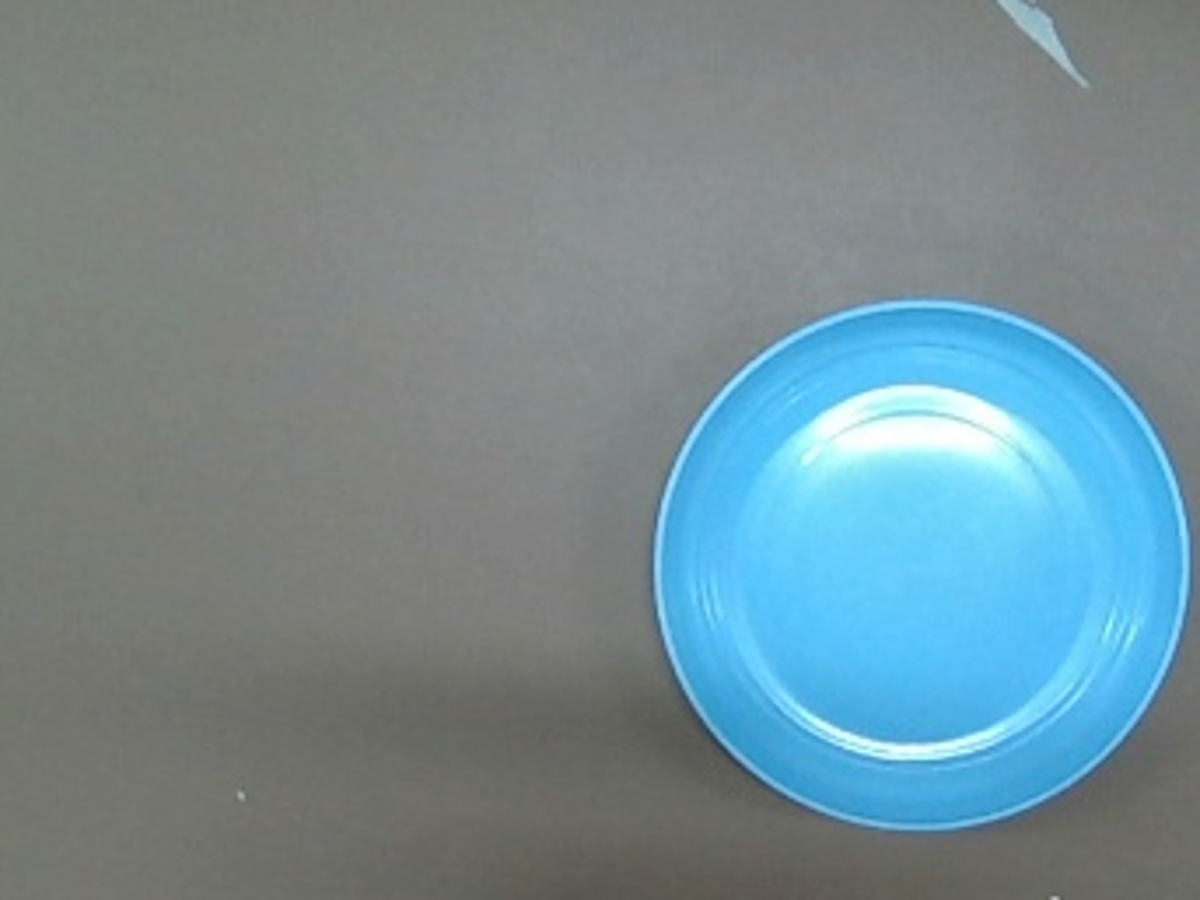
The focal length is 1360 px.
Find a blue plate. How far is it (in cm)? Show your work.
Position in the image: (921, 548)
Edge pixels: (655, 565), (1187, 565)
Span in pixels = 1187 - 655 = 532 px
Actual span ≈ 19.8 cm
Depth = focal length × actual span / span in pixels = 1360 × 19.8 / 532 = 50.6 cm
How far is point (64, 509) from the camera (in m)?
0.53
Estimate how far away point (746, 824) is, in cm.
53.8
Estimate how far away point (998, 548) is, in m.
0.52
